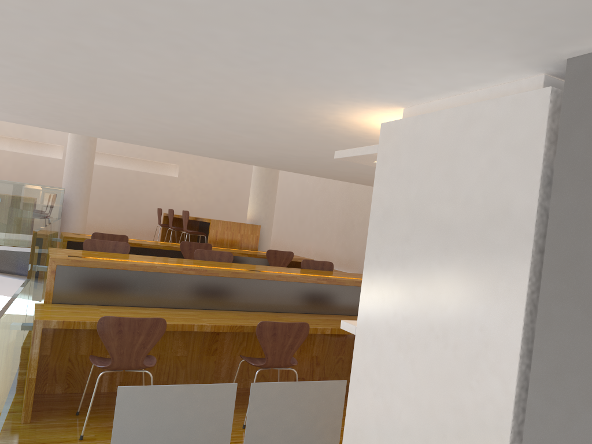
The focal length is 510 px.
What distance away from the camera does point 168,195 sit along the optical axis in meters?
10.6

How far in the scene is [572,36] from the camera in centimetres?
54

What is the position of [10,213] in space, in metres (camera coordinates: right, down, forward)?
(-3.38, -0.11, 6.07)

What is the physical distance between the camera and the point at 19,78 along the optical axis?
1043 mm

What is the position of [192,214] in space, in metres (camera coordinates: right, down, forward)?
(-2.19, -0.15, 10.80)

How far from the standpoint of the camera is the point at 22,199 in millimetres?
6128

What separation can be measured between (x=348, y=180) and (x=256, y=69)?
4.85ft

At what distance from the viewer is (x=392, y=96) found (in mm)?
840

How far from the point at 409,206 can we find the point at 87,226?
32.8ft

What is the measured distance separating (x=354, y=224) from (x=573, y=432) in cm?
805

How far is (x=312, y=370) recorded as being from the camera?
437cm

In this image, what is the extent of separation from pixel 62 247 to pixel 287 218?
5.77 metres

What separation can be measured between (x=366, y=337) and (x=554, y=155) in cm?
43

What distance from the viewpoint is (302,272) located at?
189 inches

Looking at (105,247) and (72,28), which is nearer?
(72,28)

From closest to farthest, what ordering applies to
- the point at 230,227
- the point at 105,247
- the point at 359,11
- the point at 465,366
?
the point at 359,11 < the point at 465,366 < the point at 105,247 < the point at 230,227

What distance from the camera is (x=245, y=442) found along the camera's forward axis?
2.08 meters

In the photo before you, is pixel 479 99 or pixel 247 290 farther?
pixel 247 290

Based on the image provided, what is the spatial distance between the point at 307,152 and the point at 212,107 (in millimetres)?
512

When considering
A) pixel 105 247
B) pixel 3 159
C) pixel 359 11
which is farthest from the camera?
pixel 3 159

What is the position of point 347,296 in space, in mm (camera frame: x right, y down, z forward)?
(459, 664, 4550)

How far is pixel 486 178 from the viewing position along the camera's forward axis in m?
0.69

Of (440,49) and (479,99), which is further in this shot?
(479,99)
